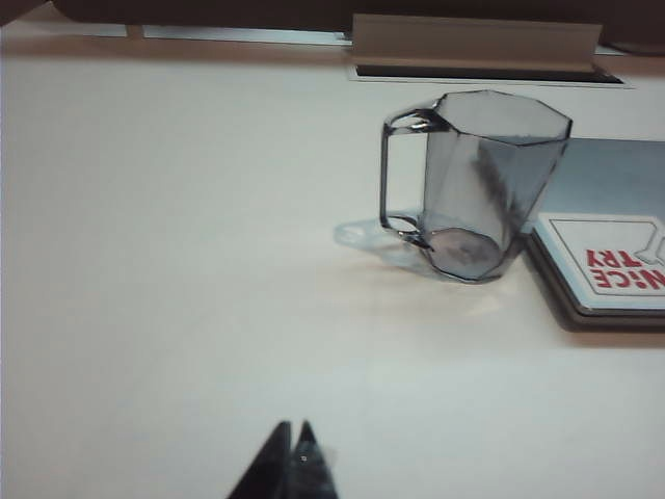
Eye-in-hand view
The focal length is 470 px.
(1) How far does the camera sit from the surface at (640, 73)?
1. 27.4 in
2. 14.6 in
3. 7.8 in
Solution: 1
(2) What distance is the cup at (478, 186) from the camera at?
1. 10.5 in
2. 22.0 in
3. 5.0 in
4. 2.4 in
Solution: 1
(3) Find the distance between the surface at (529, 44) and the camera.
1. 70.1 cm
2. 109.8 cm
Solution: 1
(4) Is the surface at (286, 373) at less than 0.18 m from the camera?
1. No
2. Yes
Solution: 1
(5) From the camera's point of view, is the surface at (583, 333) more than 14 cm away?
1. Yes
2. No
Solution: 1
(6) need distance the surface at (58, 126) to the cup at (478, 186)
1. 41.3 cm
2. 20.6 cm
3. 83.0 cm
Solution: 1
